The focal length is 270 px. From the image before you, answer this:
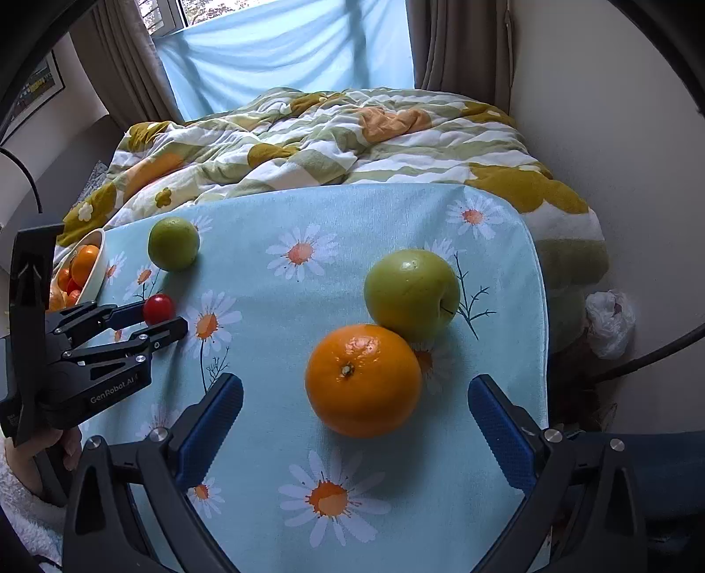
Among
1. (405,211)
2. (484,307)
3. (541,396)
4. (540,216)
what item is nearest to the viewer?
(541,396)

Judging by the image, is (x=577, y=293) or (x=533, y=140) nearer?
(x=577, y=293)

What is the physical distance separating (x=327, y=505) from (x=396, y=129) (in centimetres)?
79.5

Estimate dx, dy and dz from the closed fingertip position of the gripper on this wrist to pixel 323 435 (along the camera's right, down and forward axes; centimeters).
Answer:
(-1.8, 4.3, 1.7)

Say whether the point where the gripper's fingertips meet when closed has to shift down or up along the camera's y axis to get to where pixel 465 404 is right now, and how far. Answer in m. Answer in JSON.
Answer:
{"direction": "down", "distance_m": 0.025}

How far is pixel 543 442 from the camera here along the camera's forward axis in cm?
6.0

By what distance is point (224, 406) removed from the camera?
0.09 metres

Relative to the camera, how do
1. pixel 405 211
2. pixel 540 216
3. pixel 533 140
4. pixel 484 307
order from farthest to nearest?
pixel 533 140 > pixel 540 216 > pixel 405 211 > pixel 484 307

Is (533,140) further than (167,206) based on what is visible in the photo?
Yes

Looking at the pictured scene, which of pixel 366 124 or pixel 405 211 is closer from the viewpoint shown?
pixel 405 211

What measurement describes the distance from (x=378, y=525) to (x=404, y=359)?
0.10 meters

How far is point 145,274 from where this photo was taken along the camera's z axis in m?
0.24

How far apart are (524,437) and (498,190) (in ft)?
1.38

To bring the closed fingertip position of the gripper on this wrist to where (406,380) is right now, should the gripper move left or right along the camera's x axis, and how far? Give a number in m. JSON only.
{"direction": "right", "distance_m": 0.023}

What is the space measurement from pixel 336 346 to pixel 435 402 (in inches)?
2.82

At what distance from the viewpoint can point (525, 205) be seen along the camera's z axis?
1.090 feet

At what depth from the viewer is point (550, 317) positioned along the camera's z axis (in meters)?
0.41

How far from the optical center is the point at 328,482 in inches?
5.15

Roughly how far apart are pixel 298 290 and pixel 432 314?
0.10 m

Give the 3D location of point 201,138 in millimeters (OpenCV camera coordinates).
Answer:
(-526, -565, 705)

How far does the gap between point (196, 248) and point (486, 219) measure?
26.6 centimetres

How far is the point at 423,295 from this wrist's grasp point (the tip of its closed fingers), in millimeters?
53

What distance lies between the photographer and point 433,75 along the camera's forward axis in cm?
85.0

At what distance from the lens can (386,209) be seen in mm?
232

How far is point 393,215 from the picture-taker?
227 millimetres

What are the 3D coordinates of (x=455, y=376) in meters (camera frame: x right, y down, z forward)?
(0.063, 0.046, 0.153)

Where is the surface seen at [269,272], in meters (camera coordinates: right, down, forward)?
(-0.067, -0.023, 0.212)
